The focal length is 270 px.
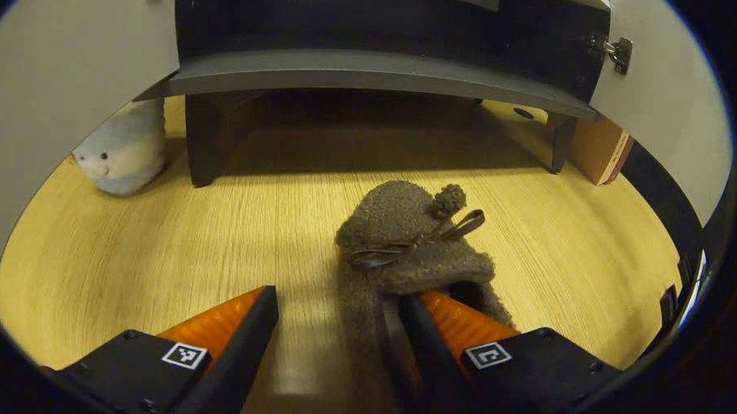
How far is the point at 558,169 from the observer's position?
11.22 inches

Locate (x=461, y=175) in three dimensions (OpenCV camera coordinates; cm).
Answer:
(9.8, -3.5, 26.2)

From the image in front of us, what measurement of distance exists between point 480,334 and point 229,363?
100mm

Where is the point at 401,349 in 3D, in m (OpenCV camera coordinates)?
(0.022, 0.096, 0.133)

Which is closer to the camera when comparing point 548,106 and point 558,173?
point 548,106

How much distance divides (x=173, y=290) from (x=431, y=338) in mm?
162

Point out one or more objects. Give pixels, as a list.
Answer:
- pale blue plush toy (124,151)
- brown slipper (405,247)
- wooden floor (158,238)
- cardboard box (600,148)
- shoe cabinet (372,70)

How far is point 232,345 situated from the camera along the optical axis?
8.3 cm

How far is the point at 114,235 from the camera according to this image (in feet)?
0.482

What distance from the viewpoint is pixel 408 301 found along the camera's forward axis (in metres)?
0.138

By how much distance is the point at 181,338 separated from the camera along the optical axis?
0.075m

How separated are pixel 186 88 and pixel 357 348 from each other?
223 millimetres

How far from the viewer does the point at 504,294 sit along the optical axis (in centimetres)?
16.9

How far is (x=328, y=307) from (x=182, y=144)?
10.11 inches

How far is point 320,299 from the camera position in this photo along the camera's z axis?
0.514 feet

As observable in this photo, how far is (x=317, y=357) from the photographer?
0.426 feet

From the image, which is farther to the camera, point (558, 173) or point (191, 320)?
point (558, 173)

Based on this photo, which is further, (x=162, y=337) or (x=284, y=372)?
(x=284, y=372)
